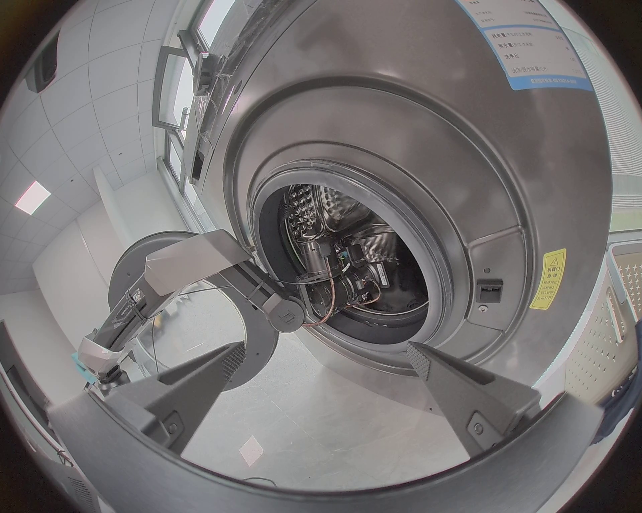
**At what distance from the camera does the spot at (442,124) appear in m? Reply in plain English.**
Looks like 0.070 m.

**From the camera, how far is the spot at (348,380) in m? Reply in plain English.**
It's 0.515 m away.

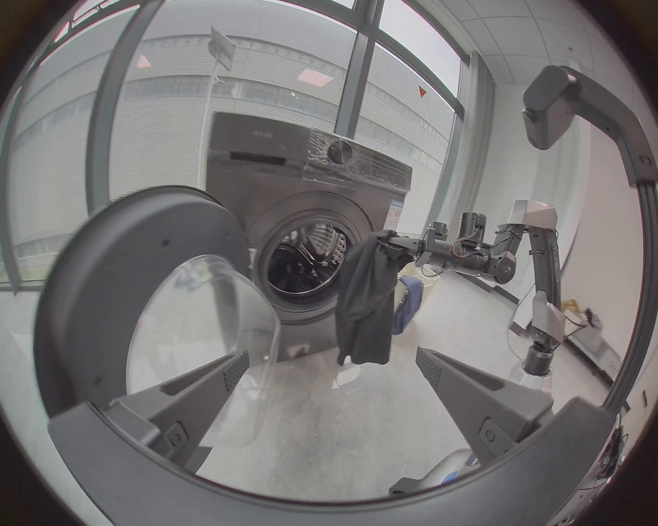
**At what distance from the camera does the spot at (171,197) appear in m? Reply in plain English.**
Looks like 0.129 m.

**From the camera, how far is the spot at (182,272) in m? Reply in plain English.**
It's 0.160 m away.

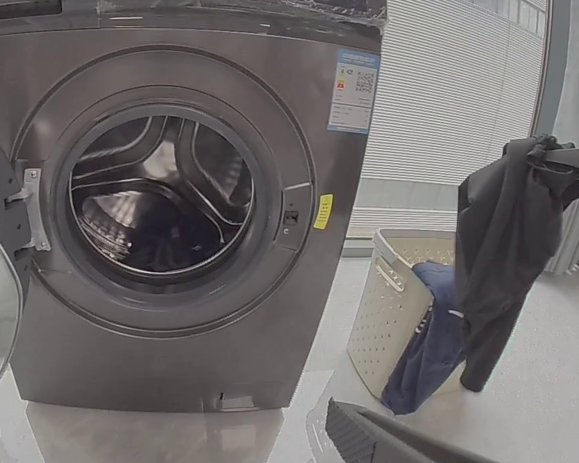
**At what distance from the camera does the spot at (101,8) appear in m? Reply in plain English.**
Looks like 0.323 m.

**From the camera, how far is the spot at (310,242) in m? Reply in plain English.**
It's 0.559 m away.

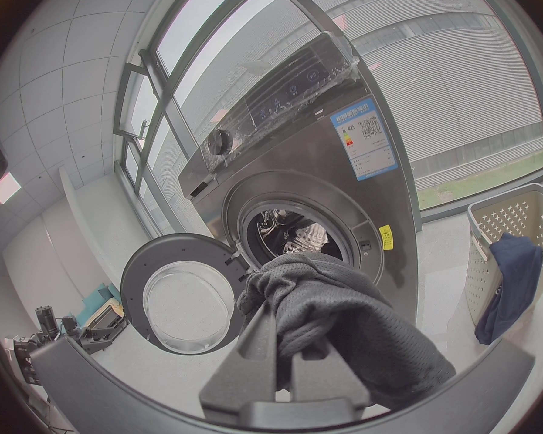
**At what distance from the camera does the spot at (241,224) appear in m? Reply in plain English.**
Looks like 0.443 m.

**From the camera, how far is the spot at (404,291) in m? Reply in plain English.**
It's 0.270 m away.

